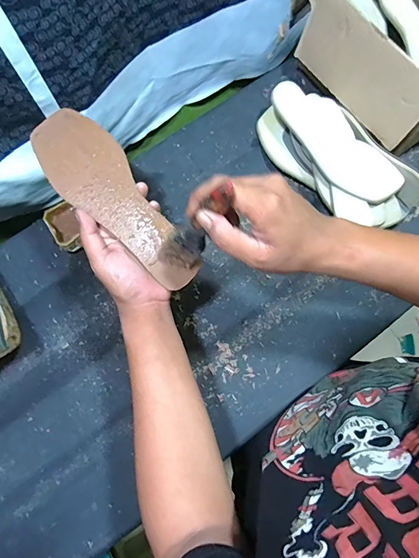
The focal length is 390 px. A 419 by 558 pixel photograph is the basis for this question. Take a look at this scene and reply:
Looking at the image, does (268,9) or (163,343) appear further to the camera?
(268,9)

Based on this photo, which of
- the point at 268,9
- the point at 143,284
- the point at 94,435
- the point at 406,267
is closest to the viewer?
the point at 406,267

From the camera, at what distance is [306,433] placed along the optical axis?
379 millimetres

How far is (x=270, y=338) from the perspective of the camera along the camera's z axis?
0.59m

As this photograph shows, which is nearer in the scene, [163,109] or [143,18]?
[143,18]

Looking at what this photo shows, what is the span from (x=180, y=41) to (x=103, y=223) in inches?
21.64

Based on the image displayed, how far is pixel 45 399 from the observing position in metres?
0.57

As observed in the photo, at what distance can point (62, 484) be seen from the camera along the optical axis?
546 mm

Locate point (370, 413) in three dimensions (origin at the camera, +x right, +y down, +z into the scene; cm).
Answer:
(13.9, 11.6, 33.7)

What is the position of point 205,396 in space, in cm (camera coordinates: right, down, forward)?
(-0.5, 17.5, 57.6)

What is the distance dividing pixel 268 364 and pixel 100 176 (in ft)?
1.16

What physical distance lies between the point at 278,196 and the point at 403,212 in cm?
38.7

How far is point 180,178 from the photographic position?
0.65 meters

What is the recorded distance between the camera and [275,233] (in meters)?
0.32

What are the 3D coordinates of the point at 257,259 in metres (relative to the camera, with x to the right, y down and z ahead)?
(0.042, -0.017, 0.337)

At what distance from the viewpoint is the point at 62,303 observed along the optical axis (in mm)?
616

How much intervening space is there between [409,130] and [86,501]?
700 mm

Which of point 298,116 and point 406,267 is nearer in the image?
point 406,267

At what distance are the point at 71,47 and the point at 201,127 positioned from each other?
23.1 cm

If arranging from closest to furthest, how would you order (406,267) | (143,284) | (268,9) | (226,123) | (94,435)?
(406,267)
(143,284)
(94,435)
(226,123)
(268,9)

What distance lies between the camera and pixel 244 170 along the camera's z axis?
0.67 metres

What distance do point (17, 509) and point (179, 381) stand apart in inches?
13.02

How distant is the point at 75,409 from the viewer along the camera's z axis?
0.56 meters
